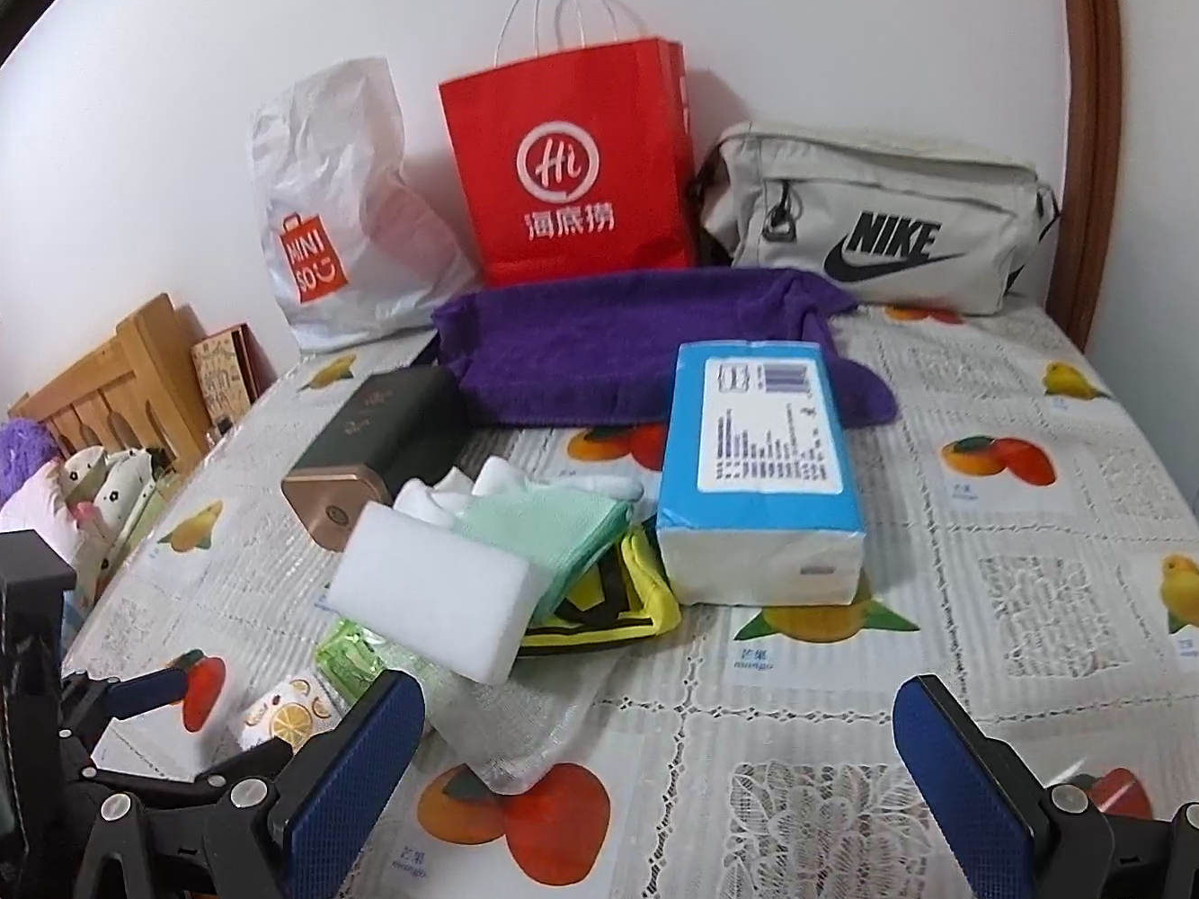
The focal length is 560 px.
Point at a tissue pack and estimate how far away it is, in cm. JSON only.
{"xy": [760, 520], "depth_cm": 22.5}
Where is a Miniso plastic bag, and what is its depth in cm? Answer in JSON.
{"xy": [360, 260], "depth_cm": 46.3}
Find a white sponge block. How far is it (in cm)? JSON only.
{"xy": [450, 597], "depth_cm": 19.5}
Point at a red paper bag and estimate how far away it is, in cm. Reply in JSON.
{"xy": [570, 146], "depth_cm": 44.1}
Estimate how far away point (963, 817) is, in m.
0.073
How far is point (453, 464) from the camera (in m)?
0.363
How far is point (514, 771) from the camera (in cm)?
19.5
